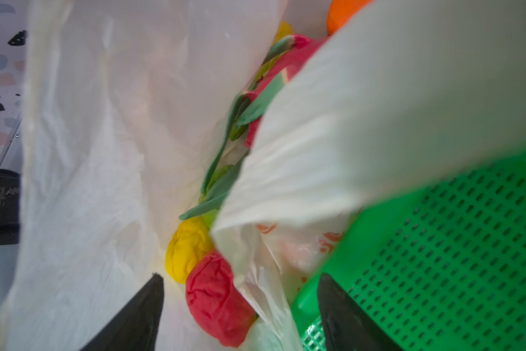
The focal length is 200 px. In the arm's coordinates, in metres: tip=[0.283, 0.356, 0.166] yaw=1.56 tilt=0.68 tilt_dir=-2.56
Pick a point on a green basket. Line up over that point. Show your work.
Green basket: at (431, 263)
Going straight down, the gripper lands at: (291, 228)
Offset right in the image ~ 0.120 m
Offset up in the image ~ -0.020 m
Image right, in the arm's axes = (cos(yaw), sin(yaw)) = (cos(1.56), sin(1.56)) = (0.011, 1.000)
Image up, in the arm's axes = (-sin(yaw), cos(yaw)) = (-1.000, 0.011)
Move = offset right * image right + offset up * image up = 0.120 * (0.011, 1.000) + (-0.020) * (-1.000, 0.011) = (0.021, 0.120) m
Target = tip + move = (0.283, 0.356) + (0.021, 0.120) = (0.304, 0.476) m
Distance to move = sqrt(0.021**2 + 0.120**2) = 0.122 m
Lined up to begin with (within 0.02 m)? 0.122 >= 0.02, so no
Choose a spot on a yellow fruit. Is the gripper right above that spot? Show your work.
Yellow fruit: at (190, 245)
Going straight down, the gripper lands at: (291, 228)
Offset right in the image ~ -0.089 m
Offset up in the image ~ -0.012 m
Image right, in the arm's axes = (cos(yaw), sin(yaw)) = (cos(1.56), sin(1.56)) = (0.011, 1.000)
Image up, in the arm's axes = (-sin(yaw), cos(yaw)) = (-1.000, 0.011)
Move = offset right * image right + offset up * image up = -0.089 * (0.011, 1.000) + (-0.012) * (-1.000, 0.011) = (0.011, -0.089) m
Target = tip + move = (0.283, 0.356) + (0.011, -0.089) = (0.294, 0.267) m
Distance to move = sqrt(0.011**2 + (-0.089)**2) = 0.090 m
Lined up (within 0.02 m)? 0.090 >= 0.02, so no
